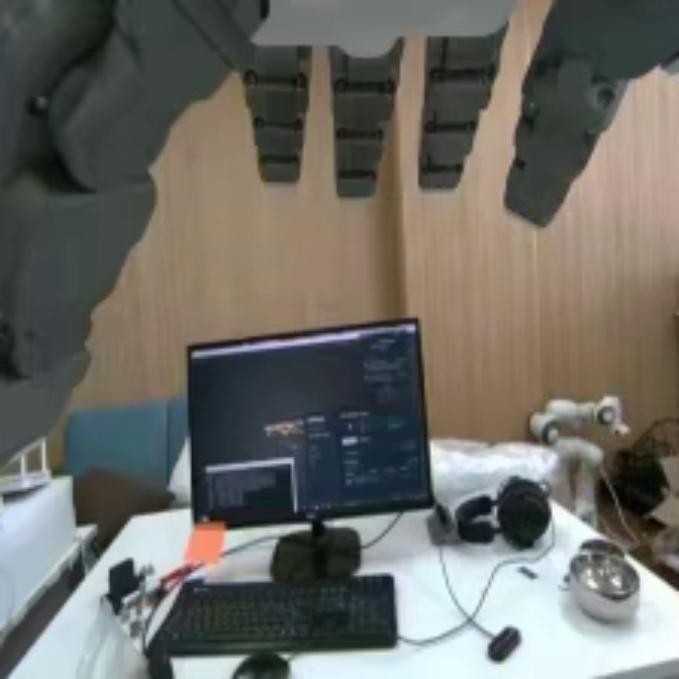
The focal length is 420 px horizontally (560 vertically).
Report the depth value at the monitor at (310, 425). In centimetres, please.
94.5 centimetres

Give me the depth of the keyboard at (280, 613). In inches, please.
30.7 inches

